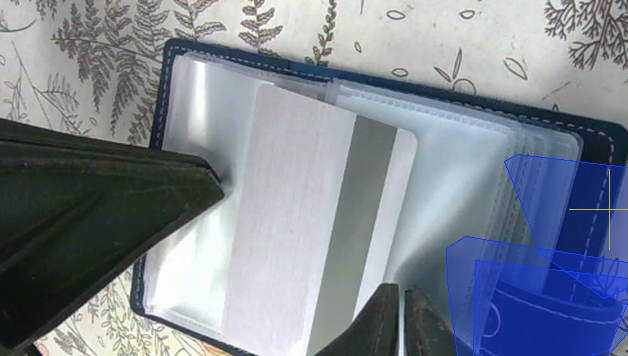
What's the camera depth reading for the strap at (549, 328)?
12.1 cm

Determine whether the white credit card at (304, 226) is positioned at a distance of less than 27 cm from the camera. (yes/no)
yes

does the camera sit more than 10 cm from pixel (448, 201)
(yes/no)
yes

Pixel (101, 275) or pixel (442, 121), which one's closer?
pixel (442, 121)

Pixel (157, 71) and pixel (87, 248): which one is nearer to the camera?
pixel (87, 248)

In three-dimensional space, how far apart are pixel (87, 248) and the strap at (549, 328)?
14.1 cm

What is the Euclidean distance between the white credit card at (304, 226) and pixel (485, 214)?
5.5 cm

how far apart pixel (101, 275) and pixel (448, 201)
11.4 cm

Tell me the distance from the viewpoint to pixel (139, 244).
19.0 cm

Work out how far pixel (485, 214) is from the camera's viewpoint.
13.1 cm

